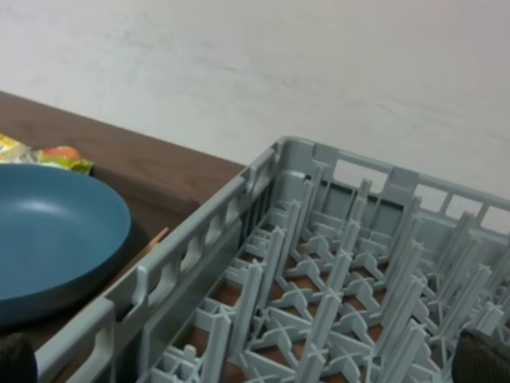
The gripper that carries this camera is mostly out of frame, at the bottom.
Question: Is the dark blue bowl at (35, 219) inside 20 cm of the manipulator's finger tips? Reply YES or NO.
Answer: NO

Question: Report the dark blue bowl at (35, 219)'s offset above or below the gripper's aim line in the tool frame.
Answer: down by 9.7 cm

